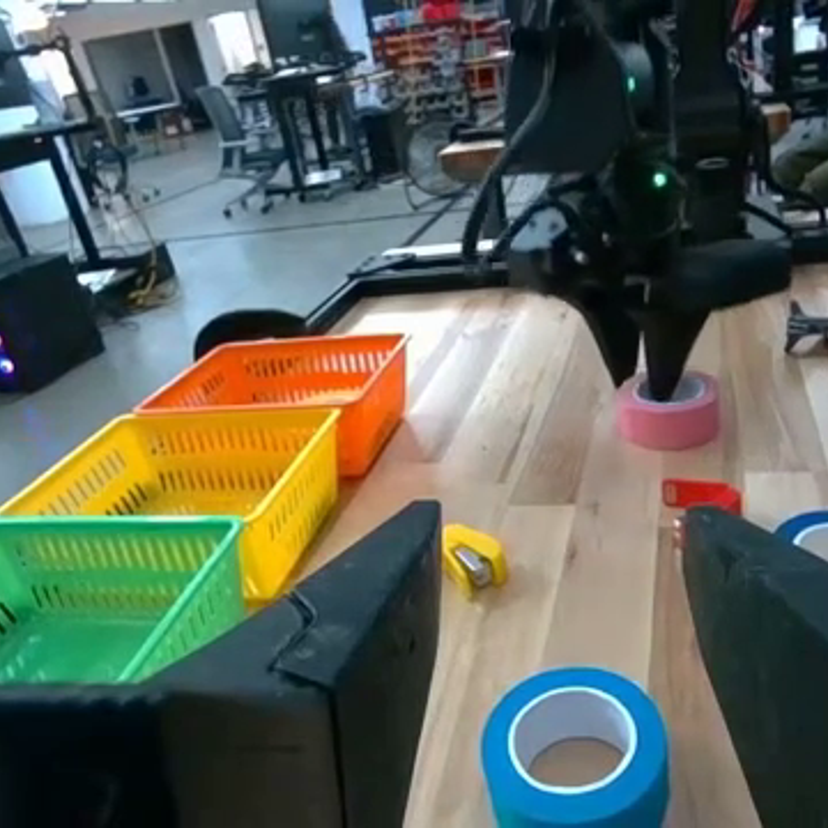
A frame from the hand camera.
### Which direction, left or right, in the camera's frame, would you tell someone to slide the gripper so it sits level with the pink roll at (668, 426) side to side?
Right

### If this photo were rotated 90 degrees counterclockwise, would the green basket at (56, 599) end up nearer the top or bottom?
Bottom

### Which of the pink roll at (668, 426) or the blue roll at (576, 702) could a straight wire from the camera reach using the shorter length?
The blue roll

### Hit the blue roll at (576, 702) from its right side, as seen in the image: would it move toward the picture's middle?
Yes

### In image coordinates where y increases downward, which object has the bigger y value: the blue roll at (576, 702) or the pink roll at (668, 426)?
The blue roll

